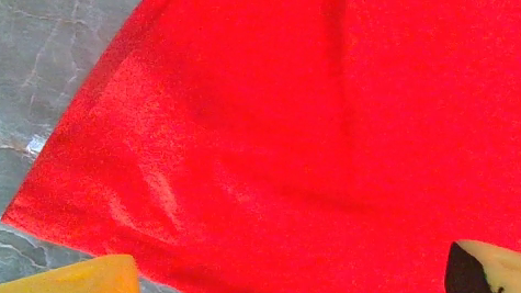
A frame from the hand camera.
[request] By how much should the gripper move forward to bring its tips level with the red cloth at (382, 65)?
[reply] Around 8.3cm forward.
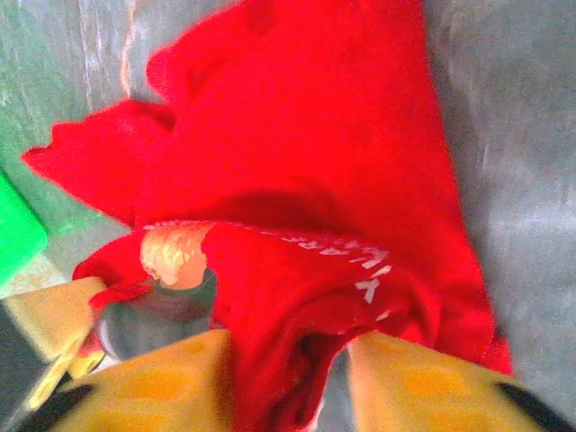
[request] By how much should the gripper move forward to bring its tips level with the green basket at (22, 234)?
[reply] Around 27.8cm forward.
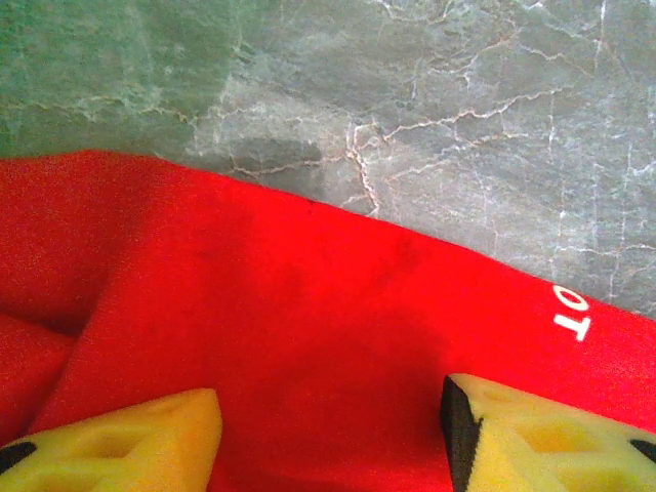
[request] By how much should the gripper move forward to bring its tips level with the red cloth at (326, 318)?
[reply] Around 0.6cm forward.
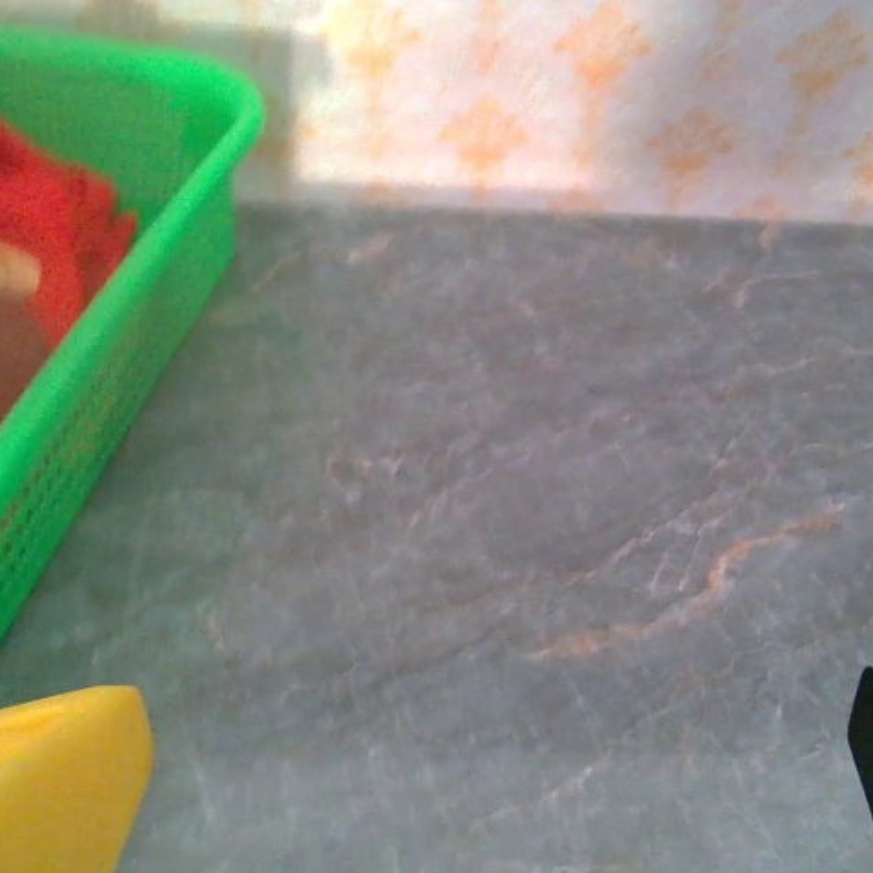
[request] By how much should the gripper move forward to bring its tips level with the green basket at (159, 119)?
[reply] Around 36.9cm forward.
